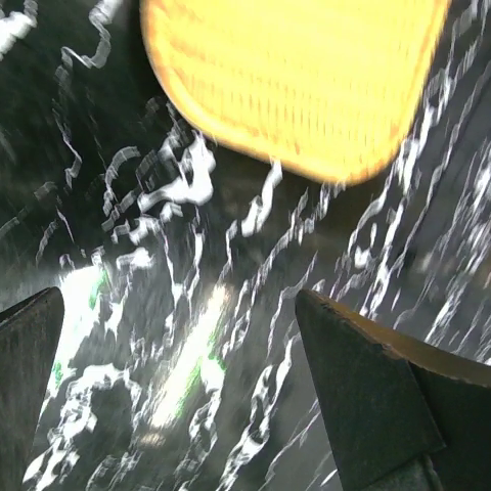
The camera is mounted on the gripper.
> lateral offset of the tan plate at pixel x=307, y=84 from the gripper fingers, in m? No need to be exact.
0.08 meters right
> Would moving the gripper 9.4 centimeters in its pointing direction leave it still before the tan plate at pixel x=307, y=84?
yes
